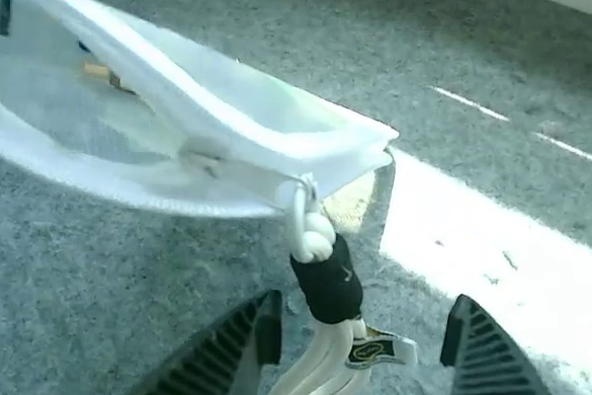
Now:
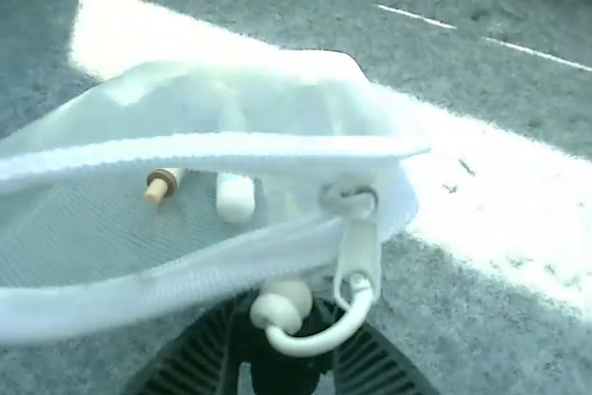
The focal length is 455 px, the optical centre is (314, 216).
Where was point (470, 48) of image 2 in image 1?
[520, 141]
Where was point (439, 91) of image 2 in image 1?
[487, 180]
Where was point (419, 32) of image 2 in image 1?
[472, 120]
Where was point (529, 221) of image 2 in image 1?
[568, 326]
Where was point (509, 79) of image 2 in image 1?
[557, 178]
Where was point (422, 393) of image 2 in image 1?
on the gripper
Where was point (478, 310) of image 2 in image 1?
out of view
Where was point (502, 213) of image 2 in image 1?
[542, 313]
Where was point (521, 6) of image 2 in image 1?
[574, 106]
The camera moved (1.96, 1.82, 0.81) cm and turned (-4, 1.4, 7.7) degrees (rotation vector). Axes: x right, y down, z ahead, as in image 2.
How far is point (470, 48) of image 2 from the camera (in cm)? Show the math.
Match in image 1: (520, 141)
Lens distortion: small
Without the rotation = (520, 141) rotated by (4, -1.4, -7.7) degrees = (496, 82)
Disparity in y = 82 - 48 = 34 px
Pixels from centre = 82 - 216 = -134 px
Depth = (focal length * move down - pixels from centre * move ahead) / disparity = (455 * 1.82 - (-134) * 0.81) / 34 = (828.1 - (-108.54)) / 34 = 936.64 / 34 = 27.5 cm
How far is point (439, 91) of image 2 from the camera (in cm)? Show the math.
Match in image 1: (487, 180)
Lens distortion: small
Without the rotation = (487, 180) rotated by (4, -1.4, -7.7) degrees = (468, 126)
Disparity in y = 126 - 91 = 35 px
Pixels from centre = 126 - 216 = -90 px
Depth = (focal length * move down - pixels from centre * move ahead) / disparity = (455 * 1.82 - (-90) * 0.81) / 35 = (828.1 - (-72.9)) / 35 = 901 / 35 = 25.7 cm
